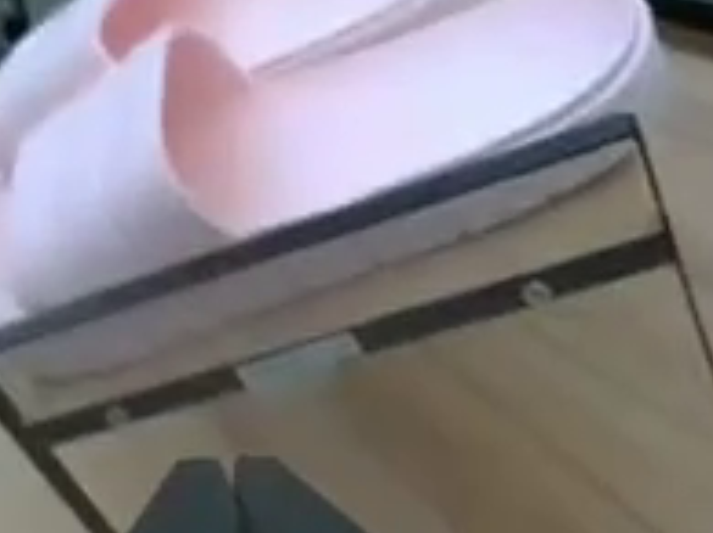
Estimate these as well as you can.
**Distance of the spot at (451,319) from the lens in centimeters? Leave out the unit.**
34.2

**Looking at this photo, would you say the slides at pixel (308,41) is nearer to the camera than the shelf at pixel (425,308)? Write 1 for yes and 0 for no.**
0

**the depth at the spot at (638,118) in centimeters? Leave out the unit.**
33.7

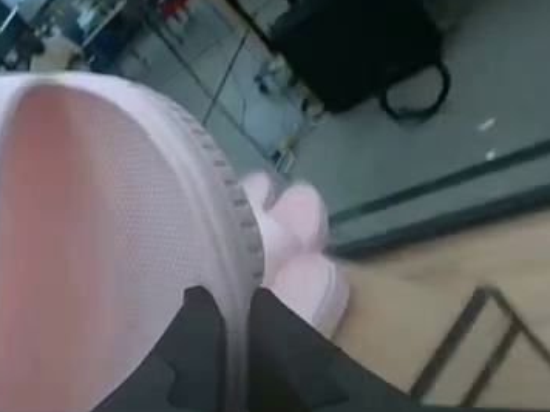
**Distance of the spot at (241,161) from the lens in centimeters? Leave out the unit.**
335.7

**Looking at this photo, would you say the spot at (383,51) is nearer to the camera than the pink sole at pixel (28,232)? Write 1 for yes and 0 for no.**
0

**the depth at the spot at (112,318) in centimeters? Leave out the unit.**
12.1

